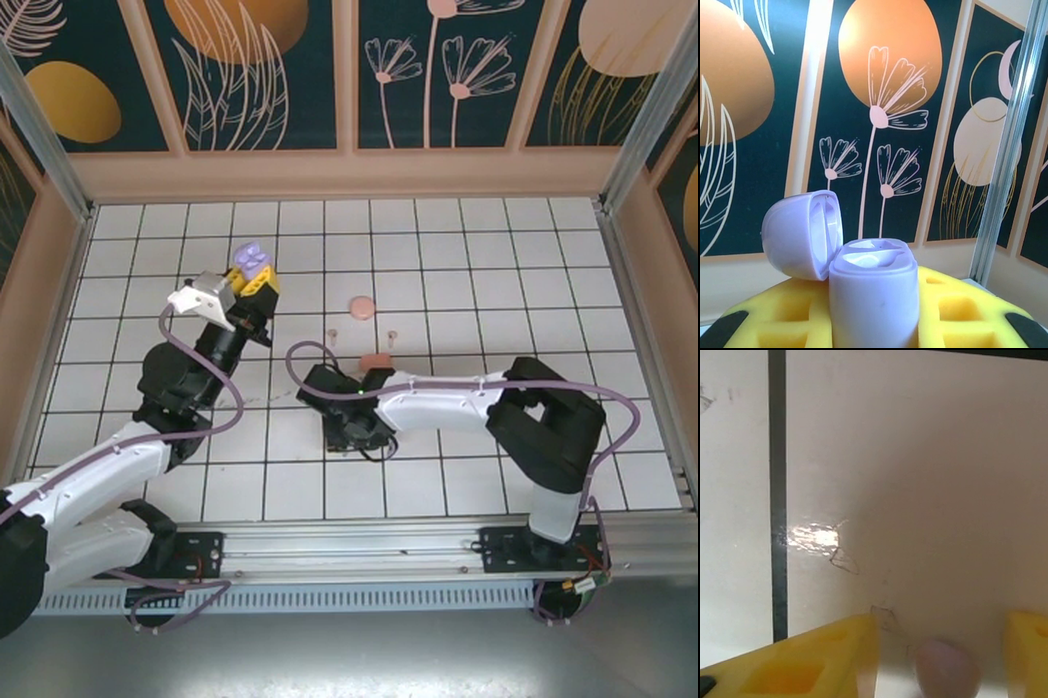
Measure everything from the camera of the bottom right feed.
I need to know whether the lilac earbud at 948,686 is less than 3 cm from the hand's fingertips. Yes
